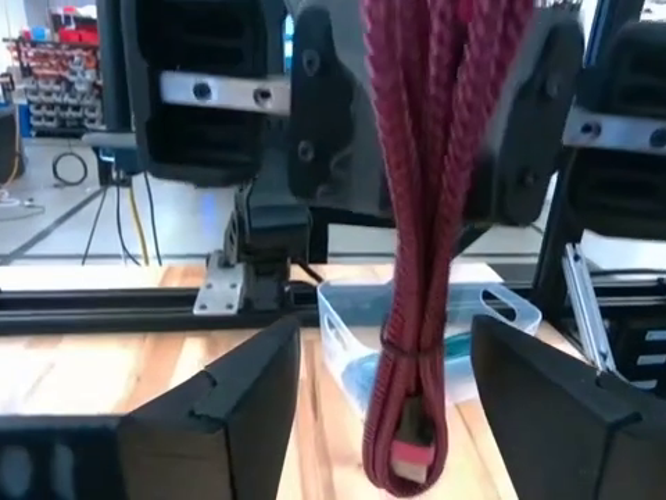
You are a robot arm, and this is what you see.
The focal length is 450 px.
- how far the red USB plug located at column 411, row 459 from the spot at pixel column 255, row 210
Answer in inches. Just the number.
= 15.6
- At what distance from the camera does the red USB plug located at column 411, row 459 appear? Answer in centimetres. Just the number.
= 10.7
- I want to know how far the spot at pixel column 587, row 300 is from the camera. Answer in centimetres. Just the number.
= 51.6
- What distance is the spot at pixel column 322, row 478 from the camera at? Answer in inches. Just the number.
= 13.5
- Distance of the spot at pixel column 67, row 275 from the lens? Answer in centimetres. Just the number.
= 61.7
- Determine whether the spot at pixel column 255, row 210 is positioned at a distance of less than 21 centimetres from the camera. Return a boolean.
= false
